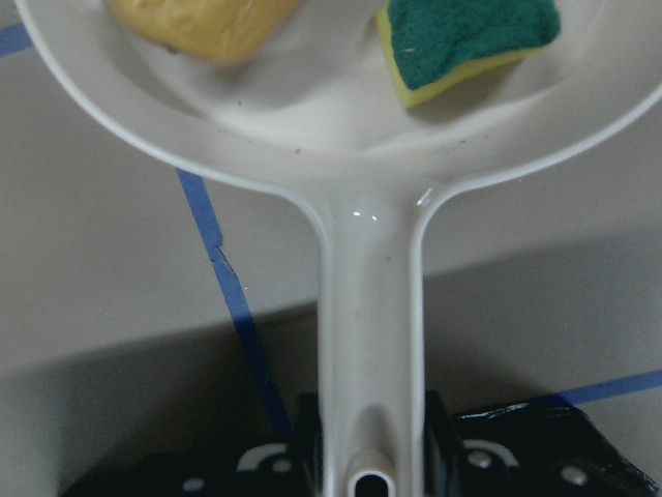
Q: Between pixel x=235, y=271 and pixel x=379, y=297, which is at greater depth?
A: pixel x=235, y=271
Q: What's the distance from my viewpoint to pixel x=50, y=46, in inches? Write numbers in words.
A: six inches
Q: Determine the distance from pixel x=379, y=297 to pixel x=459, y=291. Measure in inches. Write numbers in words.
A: four inches
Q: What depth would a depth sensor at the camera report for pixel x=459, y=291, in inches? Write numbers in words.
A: nine inches
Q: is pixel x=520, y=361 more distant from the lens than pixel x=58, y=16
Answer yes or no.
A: yes
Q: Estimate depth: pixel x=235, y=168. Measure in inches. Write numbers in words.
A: seven inches
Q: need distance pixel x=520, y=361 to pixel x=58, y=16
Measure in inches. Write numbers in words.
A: ten inches
